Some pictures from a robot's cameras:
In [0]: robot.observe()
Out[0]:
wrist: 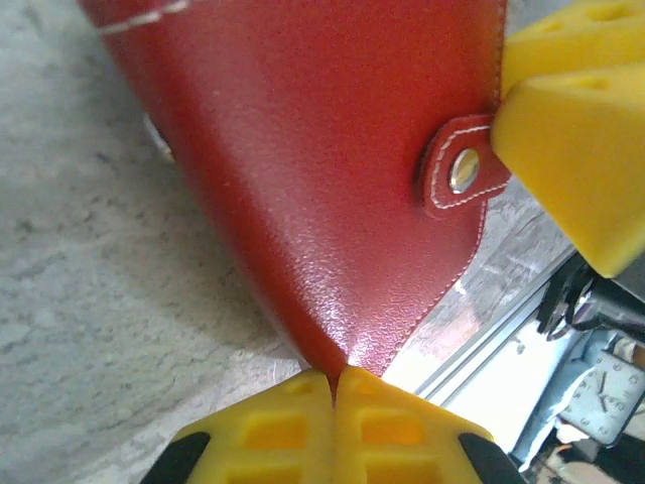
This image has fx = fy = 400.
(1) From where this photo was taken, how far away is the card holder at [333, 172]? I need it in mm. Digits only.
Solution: 71
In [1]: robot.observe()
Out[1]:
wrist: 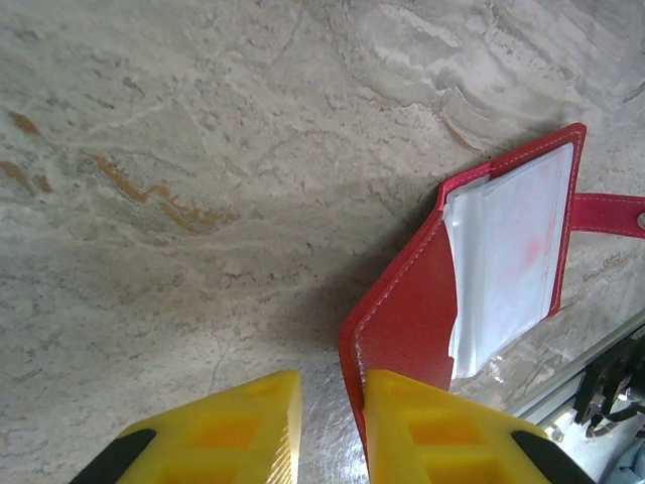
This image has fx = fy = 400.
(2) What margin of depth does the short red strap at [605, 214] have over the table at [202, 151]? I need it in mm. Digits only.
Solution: 100
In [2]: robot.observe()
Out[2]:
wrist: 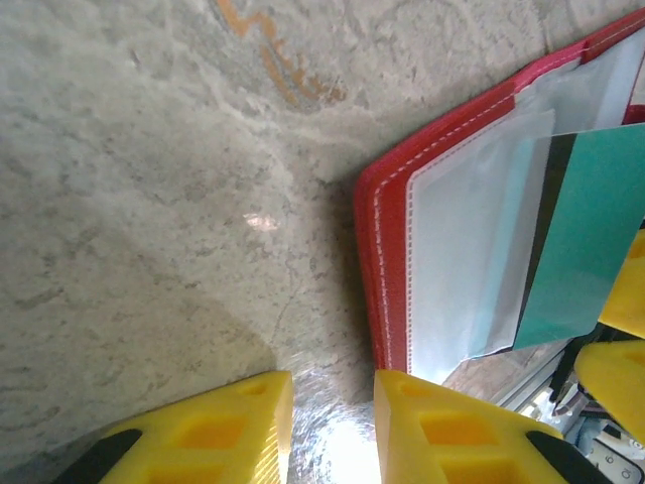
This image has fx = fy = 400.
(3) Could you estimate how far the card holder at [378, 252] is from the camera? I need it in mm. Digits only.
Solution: 81
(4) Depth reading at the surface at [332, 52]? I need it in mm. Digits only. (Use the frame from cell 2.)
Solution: 66
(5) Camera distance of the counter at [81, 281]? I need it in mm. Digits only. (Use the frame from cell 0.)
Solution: 63
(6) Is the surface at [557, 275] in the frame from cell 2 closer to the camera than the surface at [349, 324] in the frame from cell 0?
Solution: No
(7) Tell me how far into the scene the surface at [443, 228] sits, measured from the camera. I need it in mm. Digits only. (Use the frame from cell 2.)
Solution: 96
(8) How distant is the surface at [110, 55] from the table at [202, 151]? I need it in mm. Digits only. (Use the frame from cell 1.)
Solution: 25
